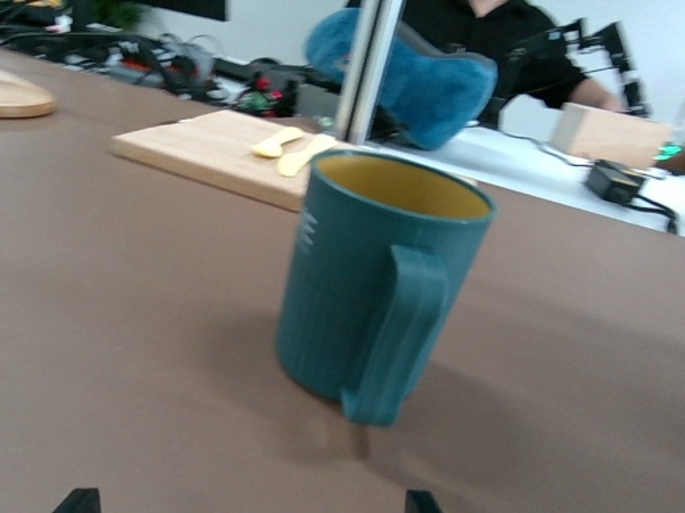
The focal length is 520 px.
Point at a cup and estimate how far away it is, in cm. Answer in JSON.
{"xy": [374, 299], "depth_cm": 20.2}
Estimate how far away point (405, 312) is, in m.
0.184
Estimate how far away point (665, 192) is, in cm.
89.8
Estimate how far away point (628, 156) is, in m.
1.045
